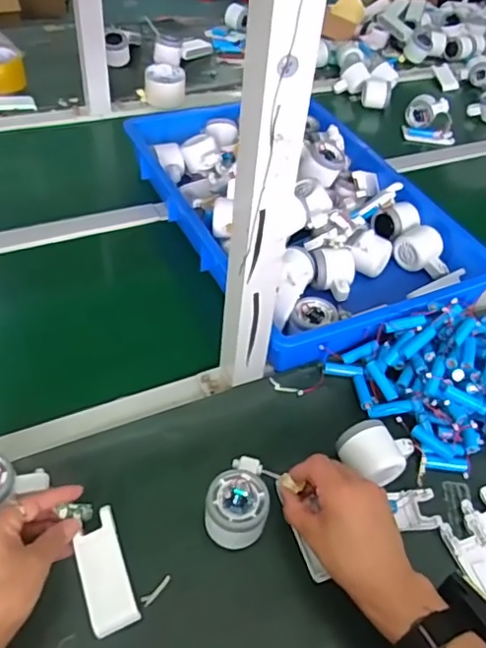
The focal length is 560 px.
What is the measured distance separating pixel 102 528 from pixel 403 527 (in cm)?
29.9

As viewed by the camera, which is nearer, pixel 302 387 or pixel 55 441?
pixel 55 441

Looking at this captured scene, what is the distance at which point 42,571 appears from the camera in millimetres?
472

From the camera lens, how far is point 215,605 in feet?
1.673

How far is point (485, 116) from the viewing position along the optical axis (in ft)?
4.242

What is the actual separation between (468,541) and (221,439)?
27.5 cm

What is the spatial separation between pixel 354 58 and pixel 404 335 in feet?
3.138

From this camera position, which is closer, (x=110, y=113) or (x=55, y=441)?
(x=55, y=441)

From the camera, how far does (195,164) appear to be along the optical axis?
92.8 centimetres

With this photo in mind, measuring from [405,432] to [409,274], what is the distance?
29.2 cm

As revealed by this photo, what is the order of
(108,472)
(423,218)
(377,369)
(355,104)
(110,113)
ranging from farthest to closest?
(355,104), (110,113), (423,218), (377,369), (108,472)

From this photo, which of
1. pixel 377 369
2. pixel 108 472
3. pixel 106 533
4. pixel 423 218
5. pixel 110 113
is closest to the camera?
pixel 106 533

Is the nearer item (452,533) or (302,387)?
(452,533)

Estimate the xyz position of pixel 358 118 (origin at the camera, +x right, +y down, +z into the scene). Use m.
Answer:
(0.274, -0.488, 1.310)

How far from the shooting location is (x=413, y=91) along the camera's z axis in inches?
57.25

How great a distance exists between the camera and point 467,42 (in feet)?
5.118

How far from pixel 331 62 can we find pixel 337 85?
5.36 inches

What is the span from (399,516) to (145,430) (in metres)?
0.287

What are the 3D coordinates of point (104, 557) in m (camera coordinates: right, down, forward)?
(-0.124, 0.209, 0.512)

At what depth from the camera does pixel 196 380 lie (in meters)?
0.681

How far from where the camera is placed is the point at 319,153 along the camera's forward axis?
872mm

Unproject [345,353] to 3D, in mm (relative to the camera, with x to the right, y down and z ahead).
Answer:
(129, 37, 701)

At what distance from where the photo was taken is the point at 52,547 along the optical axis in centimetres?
49.2
